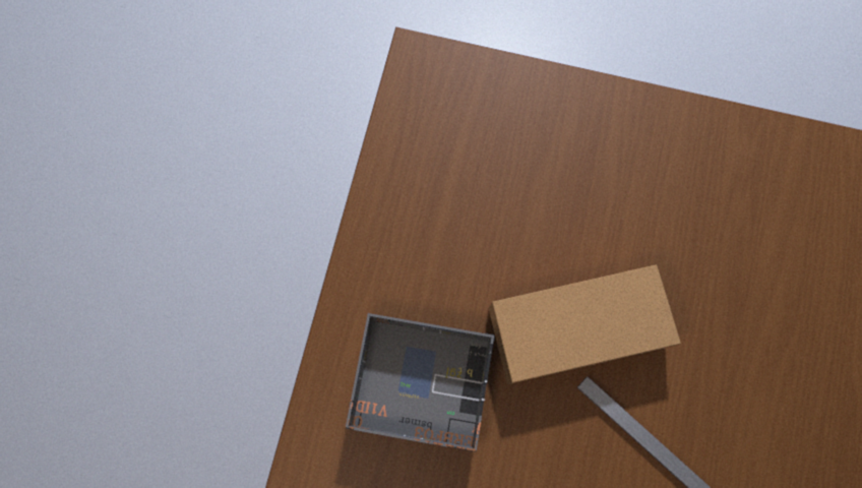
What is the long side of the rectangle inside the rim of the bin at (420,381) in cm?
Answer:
Around 14.7 cm.
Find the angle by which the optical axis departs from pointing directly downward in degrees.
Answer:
Around 13 deg.
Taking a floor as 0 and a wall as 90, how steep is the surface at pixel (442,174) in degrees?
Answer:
Around 0 deg.
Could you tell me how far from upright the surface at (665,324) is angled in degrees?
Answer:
Around 90 deg.
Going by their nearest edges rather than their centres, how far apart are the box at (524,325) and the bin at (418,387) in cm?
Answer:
Around 0.8 cm.
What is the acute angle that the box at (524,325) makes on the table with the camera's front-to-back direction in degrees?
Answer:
Around 77 deg.
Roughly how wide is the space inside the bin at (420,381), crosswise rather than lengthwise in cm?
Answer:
Around 13.0 cm.
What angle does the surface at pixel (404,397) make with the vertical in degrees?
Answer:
Around 90 deg.
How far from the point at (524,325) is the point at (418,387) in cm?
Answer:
Around 15.5 cm.
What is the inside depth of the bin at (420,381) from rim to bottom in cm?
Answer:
Around 5.3 cm.
